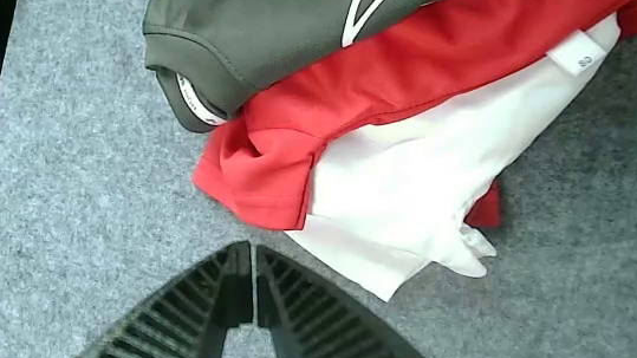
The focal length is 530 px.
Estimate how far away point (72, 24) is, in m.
0.363
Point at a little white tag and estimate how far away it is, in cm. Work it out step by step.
Location: (579, 52)
Edge pixels: (566, 38), (588, 69)
Size in the image = √((588 - 566)² + (69 - 38)²) = 38 px
Physical size ≈ 1.5 cm
Depth = focal length × physical size / size in the image = 530 × 1.5 / 38 = 20.9 cm
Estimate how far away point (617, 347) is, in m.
0.252
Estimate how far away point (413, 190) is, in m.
0.239
